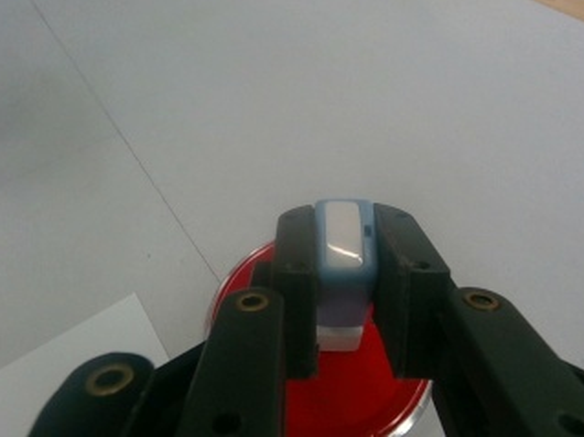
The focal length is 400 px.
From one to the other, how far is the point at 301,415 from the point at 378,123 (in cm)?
15.2

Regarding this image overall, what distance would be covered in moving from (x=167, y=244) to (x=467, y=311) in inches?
5.41

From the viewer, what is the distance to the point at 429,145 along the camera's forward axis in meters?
0.202

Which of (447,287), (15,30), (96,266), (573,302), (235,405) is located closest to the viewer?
(235,405)

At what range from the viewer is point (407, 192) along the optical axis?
7.29 inches

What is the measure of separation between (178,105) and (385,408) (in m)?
0.189

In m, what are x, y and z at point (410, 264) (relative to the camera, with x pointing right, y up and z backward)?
(0.022, -0.009, -0.074)

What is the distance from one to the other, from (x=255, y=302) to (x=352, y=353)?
0.069 metres

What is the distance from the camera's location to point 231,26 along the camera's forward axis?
0.907 feet

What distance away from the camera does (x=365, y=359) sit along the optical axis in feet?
0.420

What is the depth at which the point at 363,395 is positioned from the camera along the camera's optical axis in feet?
0.403

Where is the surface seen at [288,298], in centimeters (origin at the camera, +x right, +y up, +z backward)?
(-0.1, -1.5, -7.5)

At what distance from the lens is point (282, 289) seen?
75mm

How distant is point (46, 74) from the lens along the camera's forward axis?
0.252 meters

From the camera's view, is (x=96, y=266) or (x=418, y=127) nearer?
(x=96, y=266)

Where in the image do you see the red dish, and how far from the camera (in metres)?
(332, 386), 0.125 metres

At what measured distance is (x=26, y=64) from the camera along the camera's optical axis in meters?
0.259

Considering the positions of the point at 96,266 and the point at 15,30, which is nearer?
the point at 96,266
